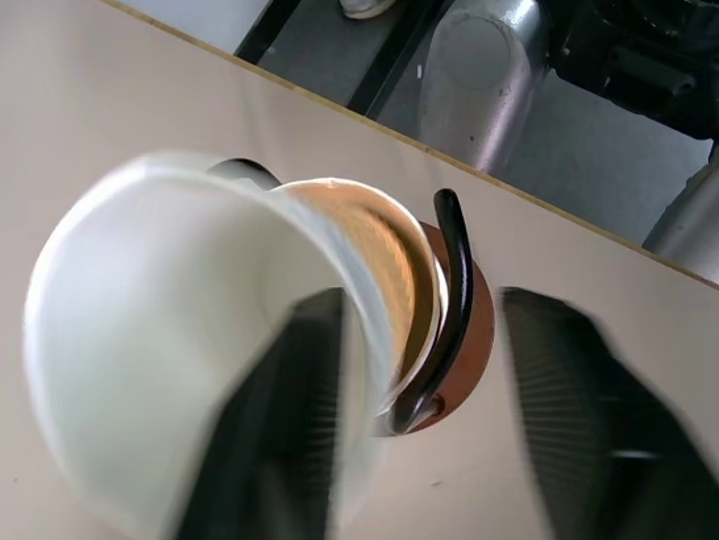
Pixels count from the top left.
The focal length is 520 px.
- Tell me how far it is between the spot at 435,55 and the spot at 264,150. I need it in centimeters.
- 18.5 centimetres.
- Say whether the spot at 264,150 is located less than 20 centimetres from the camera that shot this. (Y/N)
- N.
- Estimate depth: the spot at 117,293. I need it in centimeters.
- 13.0 centimetres.
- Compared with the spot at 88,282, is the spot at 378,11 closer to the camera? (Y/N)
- N.
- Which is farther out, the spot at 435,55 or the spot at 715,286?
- The spot at 435,55.
